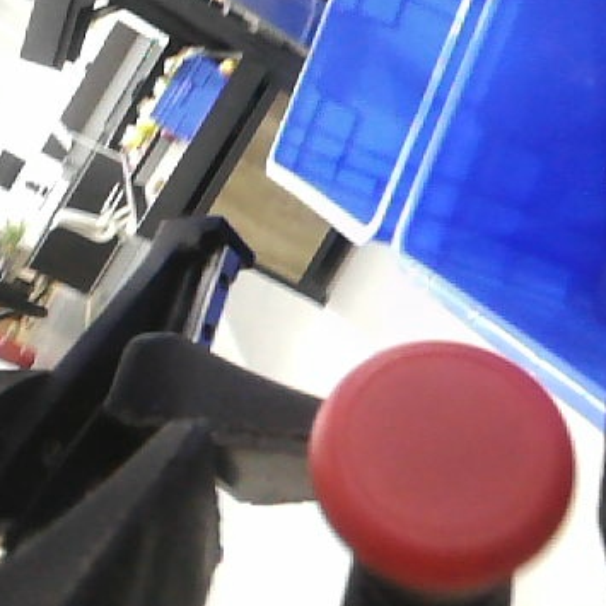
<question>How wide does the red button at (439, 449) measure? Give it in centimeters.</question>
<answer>3.6 centimetres</answer>
